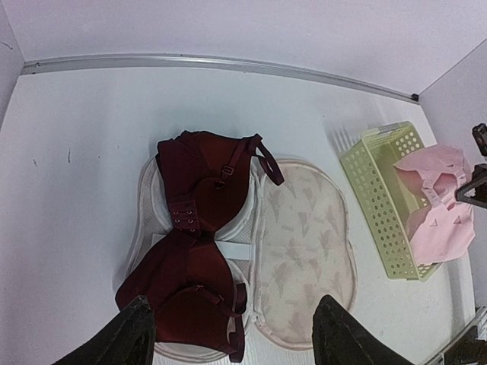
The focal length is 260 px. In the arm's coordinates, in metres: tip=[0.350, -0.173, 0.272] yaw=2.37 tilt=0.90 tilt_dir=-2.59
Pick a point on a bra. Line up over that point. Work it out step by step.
Bra: at (183, 275)
Going straight down, the gripper lands at: (180, 294)
Gap right in the image ≈ 0.004 m
Gap up in the image ≈ 0.023 m
Image right, in the arm's axes = (cos(yaw), sin(yaw)) = (cos(2.37), sin(2.37)) = (-0.717, 0.697)
Image up, in the arm's axes = (-sin(yaw), cos(yaw)) = (-0.697, -0.717)
Move = gap right * image right + gap up * image up = 0.004 * (-0.717, 0.697) + 0.023 * (-0.697, -0.717) = (-0.019, -0.014) m
New position = tip + move = (0.350, -0.173) + (-0.019, -0.014) = (0.331, -0.187) m
Length of the move = sqrt((-0.019)^2 + (-0.014)^2) = 0.024 m
Lined up before moving (within 0.02 m)? 0.024 >= 0.02, so no
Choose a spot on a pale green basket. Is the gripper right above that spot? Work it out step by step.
Pale green basket: at (388, 203)
Going straight down, the gripper lands at: (180, 294)
Gap right in the image ≈ 0.330 m
Gap up in the image ≈ 0.131 m
Image right, in the arm's axes = (cos(yaw), sin(yaw)) = (cos(2.37), sin(2.37)) = (-0.717, 0.697)
Image up, in the arm's axes = (-sin(yaw), cos(yaw)) = (-0.697, -0.717)
Move = gap right * image right + gap up * image up = 0.330 * (-0.717, 0.697) + 0.131 * (-0.697, -0.717) = (-0.328, 0.136) m
New position = tip + move = (0.350, -0.173) + (-0.328, 0.136) = (0.022, -0.037) m
Length of the move = sqrt((-0.328)^2 + 0.136^2) = 0.355 m
Lined up (within 0.02 m)? 0.355 >= 0.02, so no
